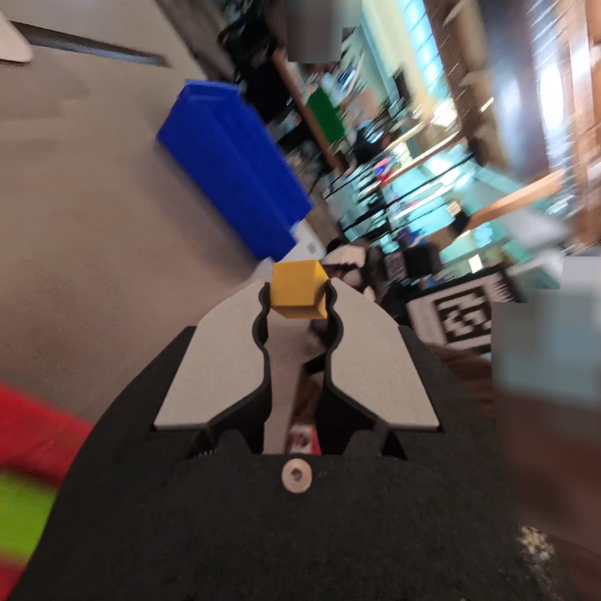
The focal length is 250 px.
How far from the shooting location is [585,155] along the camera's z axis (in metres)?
2.947

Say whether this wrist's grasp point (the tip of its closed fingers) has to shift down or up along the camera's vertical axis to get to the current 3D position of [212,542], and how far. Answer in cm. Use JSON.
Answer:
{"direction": "down", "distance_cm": 4.9}

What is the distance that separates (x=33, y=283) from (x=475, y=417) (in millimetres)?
319

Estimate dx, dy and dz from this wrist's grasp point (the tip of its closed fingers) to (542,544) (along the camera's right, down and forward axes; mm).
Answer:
(43, 52, -99)

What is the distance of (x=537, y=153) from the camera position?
346.7 cm

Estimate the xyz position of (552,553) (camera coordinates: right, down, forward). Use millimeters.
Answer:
(240, 241, 240)

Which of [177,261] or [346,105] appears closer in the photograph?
[177,261]

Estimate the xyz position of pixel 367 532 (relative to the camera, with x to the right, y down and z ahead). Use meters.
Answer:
(0.011, 0.039, 0.042)

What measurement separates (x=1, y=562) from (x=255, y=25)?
251.1cm

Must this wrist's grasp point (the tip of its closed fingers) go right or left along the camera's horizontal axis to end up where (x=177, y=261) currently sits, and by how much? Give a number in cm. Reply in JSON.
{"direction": "left", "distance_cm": 17.1}

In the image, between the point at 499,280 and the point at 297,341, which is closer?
the point at 297,341

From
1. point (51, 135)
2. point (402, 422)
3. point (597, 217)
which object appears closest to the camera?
point (402, 422)

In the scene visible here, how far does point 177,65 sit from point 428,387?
0.780 m

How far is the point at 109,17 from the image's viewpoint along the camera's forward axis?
1.410 feet

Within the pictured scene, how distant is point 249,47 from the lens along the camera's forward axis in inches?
68.89

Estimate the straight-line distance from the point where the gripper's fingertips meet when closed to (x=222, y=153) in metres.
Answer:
0.360

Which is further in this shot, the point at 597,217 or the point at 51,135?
the point at 597,217

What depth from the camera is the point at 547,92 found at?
2723mm

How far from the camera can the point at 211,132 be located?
0.383 metres

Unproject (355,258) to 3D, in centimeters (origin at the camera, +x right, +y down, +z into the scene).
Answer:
(7.1, -5.5, 32.9)

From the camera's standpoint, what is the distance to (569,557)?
24.9cm

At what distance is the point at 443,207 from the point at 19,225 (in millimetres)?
4867

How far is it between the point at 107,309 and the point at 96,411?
0.097 metres

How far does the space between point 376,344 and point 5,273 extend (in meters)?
0.296

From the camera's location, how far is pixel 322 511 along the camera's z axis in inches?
1.75

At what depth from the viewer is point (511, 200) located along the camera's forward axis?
11.893ft

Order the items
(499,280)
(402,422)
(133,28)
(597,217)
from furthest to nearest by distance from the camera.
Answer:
1. (597,217)
2. (499,280)
3. (133,28)
4. (402,422)
